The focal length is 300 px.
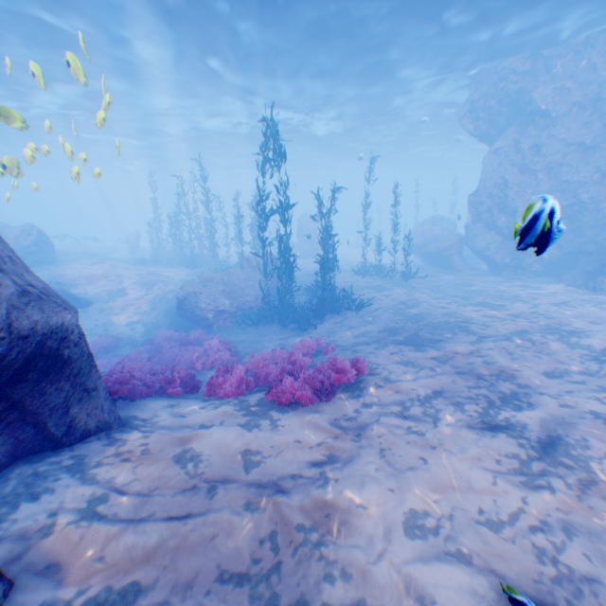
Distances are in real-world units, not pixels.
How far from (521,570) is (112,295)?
19.9 metres

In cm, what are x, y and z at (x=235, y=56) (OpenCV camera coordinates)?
(-391, -1423, 1748)

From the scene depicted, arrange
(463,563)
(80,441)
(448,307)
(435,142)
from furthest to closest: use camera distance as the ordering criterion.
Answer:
(435,142), (448,307), (80,441), (463,563)

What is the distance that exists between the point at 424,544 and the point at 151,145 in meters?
43.6

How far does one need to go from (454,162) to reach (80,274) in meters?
52.3

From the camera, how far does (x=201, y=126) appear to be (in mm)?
29500

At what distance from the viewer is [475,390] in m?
5.94

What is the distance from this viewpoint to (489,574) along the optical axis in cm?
281

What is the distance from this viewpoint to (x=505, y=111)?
63.0 ft

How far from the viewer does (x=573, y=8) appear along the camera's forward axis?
45.7 feet

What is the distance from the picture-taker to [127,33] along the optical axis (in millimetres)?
15320

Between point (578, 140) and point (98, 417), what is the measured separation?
2378cm

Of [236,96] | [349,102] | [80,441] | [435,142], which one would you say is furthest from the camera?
[435,142]

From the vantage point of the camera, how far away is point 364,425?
4957 millimetres

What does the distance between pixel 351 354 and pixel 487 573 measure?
6.15 metres

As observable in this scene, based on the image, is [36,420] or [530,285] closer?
[36,420]

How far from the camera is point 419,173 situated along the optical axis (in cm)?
5856

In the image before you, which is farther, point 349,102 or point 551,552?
point 349,102

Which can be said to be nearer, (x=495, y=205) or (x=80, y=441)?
(x=80, y=441)

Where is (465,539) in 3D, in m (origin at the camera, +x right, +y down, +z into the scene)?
(1.68, 2.44, 3.13)

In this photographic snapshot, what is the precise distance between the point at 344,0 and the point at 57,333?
17267 millimetres

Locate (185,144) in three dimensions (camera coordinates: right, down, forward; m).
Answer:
(-13.92, -18.73, 35.78)

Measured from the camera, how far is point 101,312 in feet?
53.1
